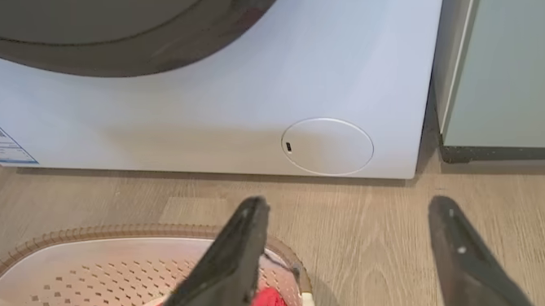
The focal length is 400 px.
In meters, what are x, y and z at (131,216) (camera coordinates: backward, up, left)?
(-0.585, -0.086, 0.188)

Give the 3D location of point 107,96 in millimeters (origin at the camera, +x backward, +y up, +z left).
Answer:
(-468, 62, 177)

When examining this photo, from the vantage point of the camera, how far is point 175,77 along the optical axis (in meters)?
0.424

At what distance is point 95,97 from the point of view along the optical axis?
471 mm

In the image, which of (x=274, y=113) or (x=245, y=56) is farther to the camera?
(x=274, y=113)

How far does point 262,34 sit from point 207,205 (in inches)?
11.31

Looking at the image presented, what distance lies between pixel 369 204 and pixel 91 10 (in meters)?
0.377

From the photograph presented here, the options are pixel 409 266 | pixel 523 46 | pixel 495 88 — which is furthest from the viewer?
pixel 409 266

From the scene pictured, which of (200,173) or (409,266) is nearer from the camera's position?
(409,266)

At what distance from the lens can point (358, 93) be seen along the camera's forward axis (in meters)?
0.400

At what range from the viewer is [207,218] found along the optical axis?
56.1cm

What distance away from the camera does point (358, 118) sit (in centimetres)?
42.9

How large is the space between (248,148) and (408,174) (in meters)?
0.207

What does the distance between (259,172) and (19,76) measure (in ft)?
0.923

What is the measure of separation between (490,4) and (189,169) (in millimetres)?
417

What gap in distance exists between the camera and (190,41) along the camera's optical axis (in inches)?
13.13

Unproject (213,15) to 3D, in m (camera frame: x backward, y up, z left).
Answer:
(-0.311, 0.104, 0.044)

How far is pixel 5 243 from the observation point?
1.959 ft

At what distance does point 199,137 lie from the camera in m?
0.501

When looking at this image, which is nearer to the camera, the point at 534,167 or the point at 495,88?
the point at 495,88

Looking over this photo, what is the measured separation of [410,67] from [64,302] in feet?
1.348

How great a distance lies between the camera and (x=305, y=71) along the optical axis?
15.22 inches

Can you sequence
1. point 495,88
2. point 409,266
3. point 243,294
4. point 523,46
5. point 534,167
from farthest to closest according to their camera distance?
point 534,167 → point 409,266 → point 495,88 → point 523,46 → point 243,294
